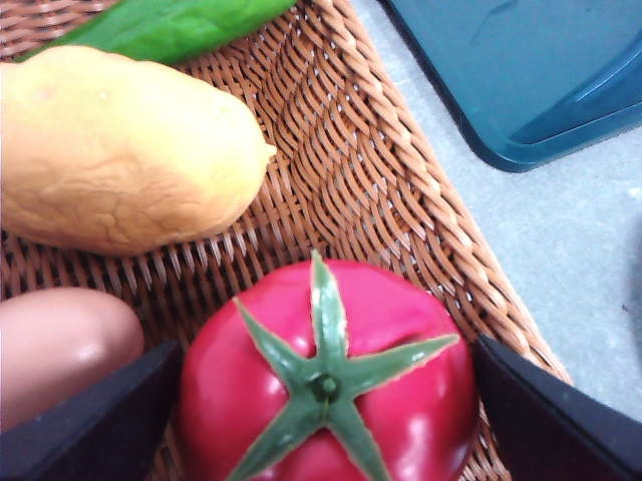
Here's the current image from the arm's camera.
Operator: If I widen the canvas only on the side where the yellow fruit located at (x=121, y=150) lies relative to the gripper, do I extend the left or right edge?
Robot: left
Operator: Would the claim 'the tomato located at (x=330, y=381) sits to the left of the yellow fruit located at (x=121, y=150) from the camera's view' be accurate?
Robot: no
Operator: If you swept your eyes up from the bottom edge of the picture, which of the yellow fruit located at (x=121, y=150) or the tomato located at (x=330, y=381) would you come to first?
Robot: the tomato
